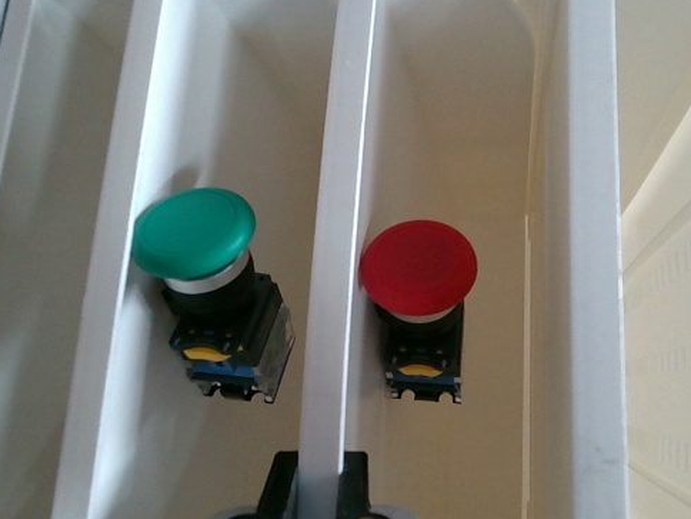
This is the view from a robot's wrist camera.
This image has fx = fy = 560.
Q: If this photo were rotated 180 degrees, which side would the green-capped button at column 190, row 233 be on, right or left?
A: right
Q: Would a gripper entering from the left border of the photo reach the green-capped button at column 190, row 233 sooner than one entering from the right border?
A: yes
